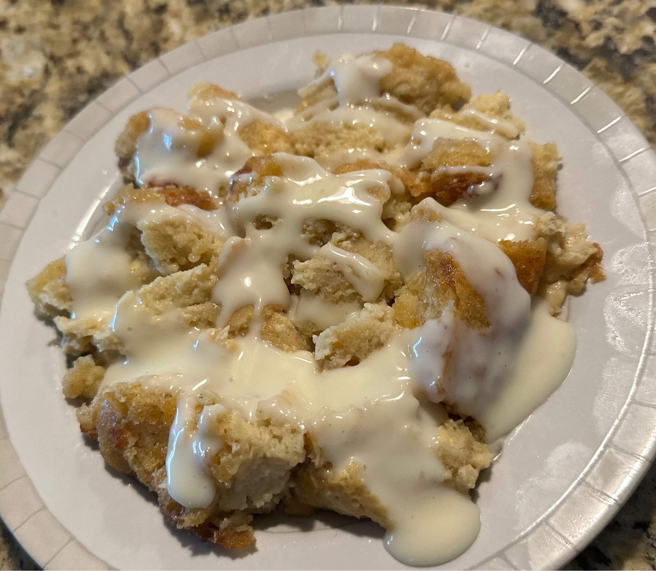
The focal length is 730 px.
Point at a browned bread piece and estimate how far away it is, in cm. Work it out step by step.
Position in the image: (229, 469)
Edge pixels: (81, 408), (282, 496)
Size in the image = sqrt((282 - 81)^2 + (496 - 408)^2) = 219 px
Actual size ≈ 6.0 cm
Depth = focal length * actual size / size in the image = 730 * 6.0 / 219 = 20.0 cm
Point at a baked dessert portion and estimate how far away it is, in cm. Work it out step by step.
Position in the image: (315, 299)
Edge pixels: (90, 437), (555, 150)
Size in the image = sqrt((555 - 90)^2 + (437 - 150)^2) = 546 px
Actual size ≈ 16.0 cm
Depth = focal length * actual size / size in the image = 730 * 16.0 / 546 = 21.4 cm
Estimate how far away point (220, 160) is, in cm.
24.2
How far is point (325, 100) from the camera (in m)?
0.254
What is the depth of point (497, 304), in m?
0.199
